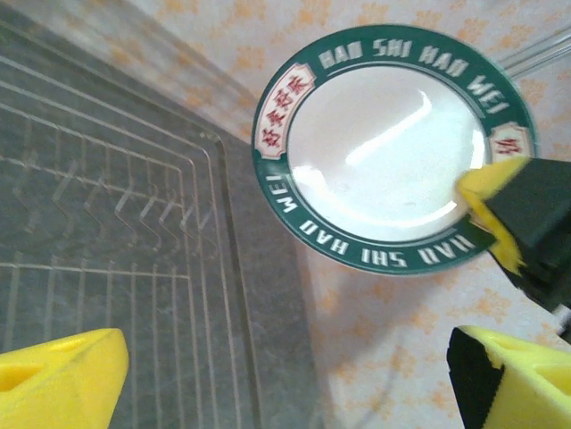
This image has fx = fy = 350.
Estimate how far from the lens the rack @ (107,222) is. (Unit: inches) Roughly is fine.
Estimated at 17 in.
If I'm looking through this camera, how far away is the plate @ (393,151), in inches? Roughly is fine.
Roughly 10 in from the viewpoint.
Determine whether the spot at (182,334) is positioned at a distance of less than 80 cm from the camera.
Yes
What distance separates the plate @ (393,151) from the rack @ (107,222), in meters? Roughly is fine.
roughly 0.36 m
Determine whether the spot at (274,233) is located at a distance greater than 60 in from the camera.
No
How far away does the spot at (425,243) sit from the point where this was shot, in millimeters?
210 mm from the camera.
